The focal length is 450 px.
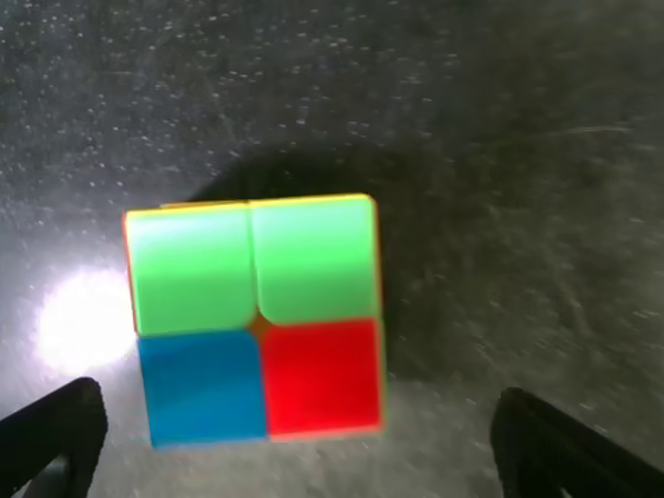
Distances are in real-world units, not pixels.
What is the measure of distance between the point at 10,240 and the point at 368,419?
11.8 centimetres

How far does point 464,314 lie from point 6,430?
0.416 ft

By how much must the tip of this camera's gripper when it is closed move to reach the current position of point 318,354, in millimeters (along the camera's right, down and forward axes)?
(4, -10, -6)

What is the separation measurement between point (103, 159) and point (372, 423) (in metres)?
0.107

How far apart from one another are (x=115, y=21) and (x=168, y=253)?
0.086 metres

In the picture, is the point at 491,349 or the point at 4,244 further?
the point at 491,349

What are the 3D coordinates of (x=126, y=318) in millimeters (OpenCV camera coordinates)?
(-65, 22, 138)

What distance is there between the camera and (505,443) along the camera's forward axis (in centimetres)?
9.4

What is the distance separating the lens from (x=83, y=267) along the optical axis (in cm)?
13.5

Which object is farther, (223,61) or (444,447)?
(444,447)

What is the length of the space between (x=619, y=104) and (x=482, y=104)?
45 millimetres

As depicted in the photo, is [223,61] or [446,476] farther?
[446,476]

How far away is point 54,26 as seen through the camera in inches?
4.99

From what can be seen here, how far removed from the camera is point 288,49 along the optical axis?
13.6 cm

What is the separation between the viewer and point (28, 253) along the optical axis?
0.132 metres

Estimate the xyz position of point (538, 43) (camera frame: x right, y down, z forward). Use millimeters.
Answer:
(64, -64, 145)

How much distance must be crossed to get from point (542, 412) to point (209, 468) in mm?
108

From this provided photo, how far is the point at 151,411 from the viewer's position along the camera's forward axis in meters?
0.090

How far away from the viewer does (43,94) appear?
128 millimetres

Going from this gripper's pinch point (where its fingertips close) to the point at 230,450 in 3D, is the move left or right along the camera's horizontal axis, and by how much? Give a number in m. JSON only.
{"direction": "left", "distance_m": 0.027}

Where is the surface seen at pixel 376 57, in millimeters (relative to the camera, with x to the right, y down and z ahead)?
(13, -58, 139)

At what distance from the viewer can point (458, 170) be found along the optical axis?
0.146 meters

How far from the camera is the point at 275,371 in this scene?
0.092 metres

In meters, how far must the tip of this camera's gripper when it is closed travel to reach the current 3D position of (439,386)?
0.070

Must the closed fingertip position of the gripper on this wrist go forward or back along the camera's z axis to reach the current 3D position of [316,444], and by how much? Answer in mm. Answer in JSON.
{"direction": "forward", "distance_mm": 51}
